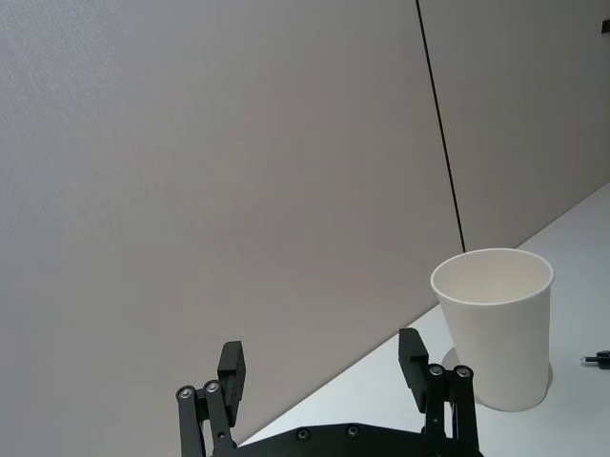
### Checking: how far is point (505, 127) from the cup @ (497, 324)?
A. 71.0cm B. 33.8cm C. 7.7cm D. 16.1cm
B

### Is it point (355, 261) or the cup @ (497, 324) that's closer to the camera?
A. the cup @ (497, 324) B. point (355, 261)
A

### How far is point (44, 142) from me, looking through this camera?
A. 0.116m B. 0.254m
B

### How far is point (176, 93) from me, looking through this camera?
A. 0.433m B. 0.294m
B

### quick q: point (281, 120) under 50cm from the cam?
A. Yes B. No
A

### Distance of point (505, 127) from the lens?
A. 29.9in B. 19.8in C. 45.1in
B

